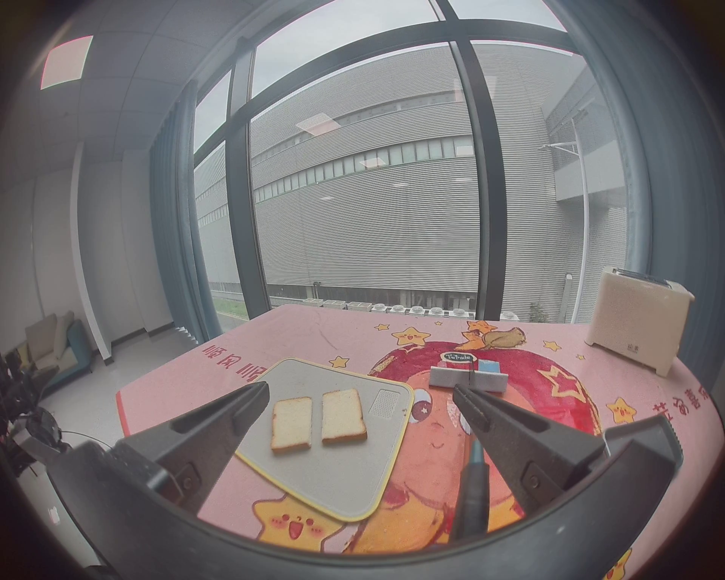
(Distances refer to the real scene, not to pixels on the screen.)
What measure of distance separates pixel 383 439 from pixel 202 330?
2089 millimetres

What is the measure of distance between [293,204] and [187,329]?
181.6cm

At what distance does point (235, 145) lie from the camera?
3.401ft

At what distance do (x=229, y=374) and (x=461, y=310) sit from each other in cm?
92.0

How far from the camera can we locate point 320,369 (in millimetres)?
331

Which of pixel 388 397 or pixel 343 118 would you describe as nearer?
pixel 388 397

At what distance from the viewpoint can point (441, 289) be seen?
890 mm

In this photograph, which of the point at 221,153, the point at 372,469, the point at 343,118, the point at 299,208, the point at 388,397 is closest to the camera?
the point at 372,469

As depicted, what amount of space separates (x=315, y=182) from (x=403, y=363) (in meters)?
1.032

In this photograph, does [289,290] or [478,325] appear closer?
[478,325]

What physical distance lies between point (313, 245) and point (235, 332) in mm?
738

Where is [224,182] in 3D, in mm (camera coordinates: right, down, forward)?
(-1100, -870, 1268)

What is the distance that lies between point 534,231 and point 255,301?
5.422 feet

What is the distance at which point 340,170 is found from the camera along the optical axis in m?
0.917

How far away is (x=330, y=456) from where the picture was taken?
17.5 centimetres

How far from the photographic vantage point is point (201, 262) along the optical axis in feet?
4.787

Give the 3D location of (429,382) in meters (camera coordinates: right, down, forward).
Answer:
(0.104, 0.139, 0.274)

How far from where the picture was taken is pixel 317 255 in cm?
112.8

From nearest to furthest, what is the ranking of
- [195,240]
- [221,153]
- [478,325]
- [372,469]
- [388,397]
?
[372,469] → [388,397] → [478,325] → [221,153] → [195,240]

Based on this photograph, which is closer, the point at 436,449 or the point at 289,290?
the point at 436,449

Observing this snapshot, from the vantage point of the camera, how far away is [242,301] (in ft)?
5.107

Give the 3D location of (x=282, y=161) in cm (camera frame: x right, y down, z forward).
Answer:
(-48.4, -80.3, 103.8)

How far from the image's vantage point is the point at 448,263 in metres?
0.842
